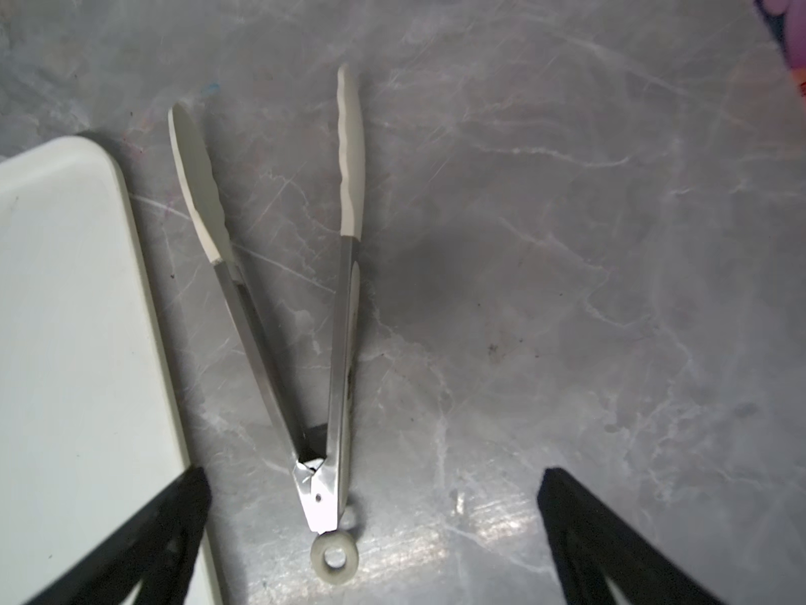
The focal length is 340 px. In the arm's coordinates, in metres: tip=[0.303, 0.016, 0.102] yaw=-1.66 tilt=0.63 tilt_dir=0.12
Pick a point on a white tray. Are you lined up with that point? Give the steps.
White tray: at (25, 439)
Where the gripper would land if lowered vertically: (392, 417)
Offset right in the image ~ -0.219 m
Offset up in the image ~ -0.015 m
Image right, in the arm's axes = (cos(yaw), sin(yaw)) = (cos(-1.66), sin(-1.66)) = (-0.089, -0.996)
Image up, in the arm's axes = (-sin(yaw), cos(yaw)) = (0.996, -0.089)
Move = offset right * image right + offset up * image up = -0.219 * (-0.089, -0.996) + (-0.015) * (0.996, -0.089) = (0.005, 0.219) m
Target = tip + move = (0.303, 0.016) + (0.005, 0.219) = (0.308, 0.235) m
Distance to move = sqrt(0.005**2 + 0.219**2) = 0.219 m
Lined up (within 0.02 m)? 0.219 >= 0.02, so no
